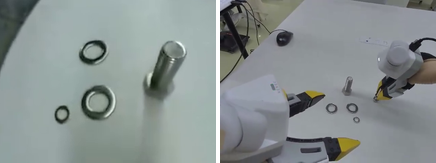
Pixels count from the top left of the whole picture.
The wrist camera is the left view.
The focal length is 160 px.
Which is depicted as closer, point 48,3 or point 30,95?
point 30,95

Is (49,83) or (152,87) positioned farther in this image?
(49,83)

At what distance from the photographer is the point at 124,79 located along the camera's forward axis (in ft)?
0.551

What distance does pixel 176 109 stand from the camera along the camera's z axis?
14.6 centimetres

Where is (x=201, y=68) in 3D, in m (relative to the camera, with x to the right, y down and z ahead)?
(0.110, -0.020, 0.164)

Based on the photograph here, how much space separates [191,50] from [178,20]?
0.187 feet

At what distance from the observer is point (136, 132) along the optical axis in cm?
14.2

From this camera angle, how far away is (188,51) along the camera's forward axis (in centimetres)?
17.6

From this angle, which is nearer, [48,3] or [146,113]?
[146,113]

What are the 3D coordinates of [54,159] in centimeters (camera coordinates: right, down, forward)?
(-5.9, 7.6, 14.1)

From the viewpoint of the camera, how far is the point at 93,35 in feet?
0.660

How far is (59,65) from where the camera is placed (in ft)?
0.616

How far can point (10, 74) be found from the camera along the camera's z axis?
19.8 centimetres

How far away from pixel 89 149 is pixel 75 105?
0.048m

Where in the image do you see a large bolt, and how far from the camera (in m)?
[163, 67], 0.114 m

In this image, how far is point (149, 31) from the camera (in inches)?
7.65

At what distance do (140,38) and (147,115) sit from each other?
0.321 ft

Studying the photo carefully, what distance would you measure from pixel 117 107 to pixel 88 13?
0.500ft
